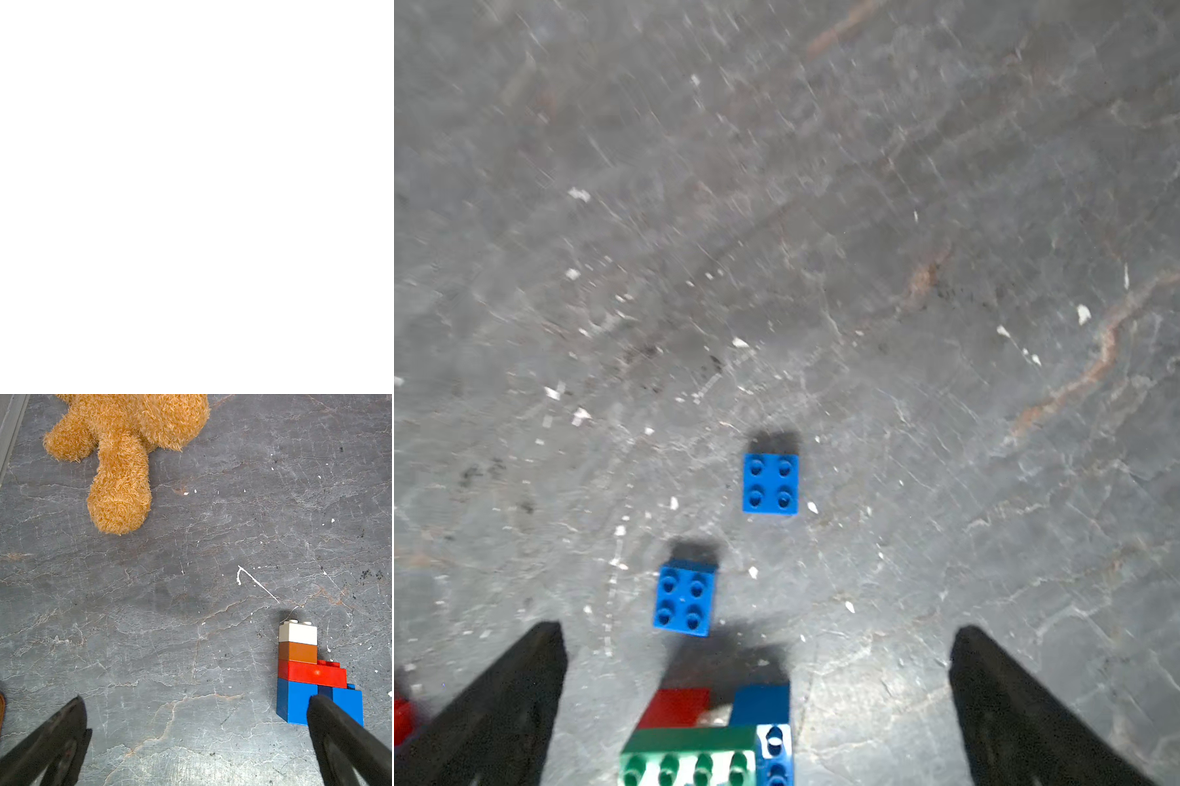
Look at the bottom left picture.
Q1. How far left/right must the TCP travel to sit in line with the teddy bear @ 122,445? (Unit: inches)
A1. 3.7 in to the left

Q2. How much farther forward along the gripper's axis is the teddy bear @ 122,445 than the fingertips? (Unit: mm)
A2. about 253 mm

